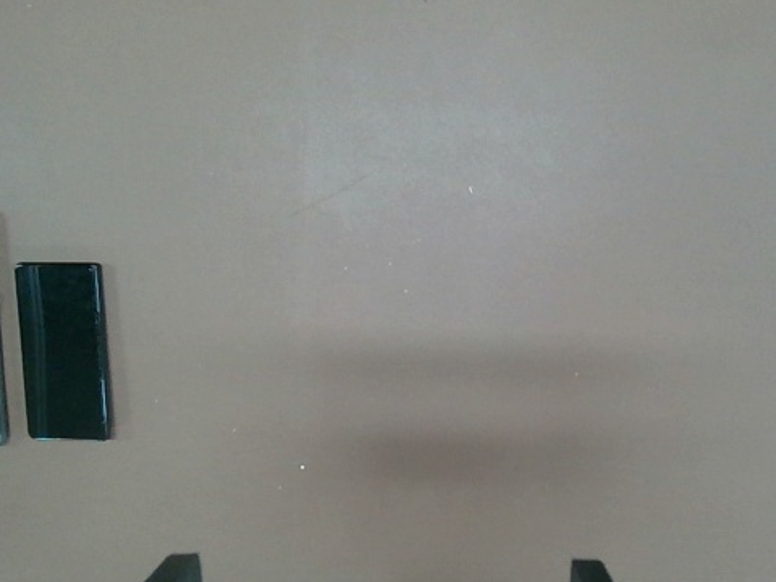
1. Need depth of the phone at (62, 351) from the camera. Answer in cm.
From where the picture was taken, the phone at (62, 351) is about 54.7 centimetres away.
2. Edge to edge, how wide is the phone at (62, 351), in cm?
The phone at (62, 351) is approximately 7.6 centimetres in width.
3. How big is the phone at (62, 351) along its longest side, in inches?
The span of the phone at (62, 351) along its longest direction is 6.2 inches.
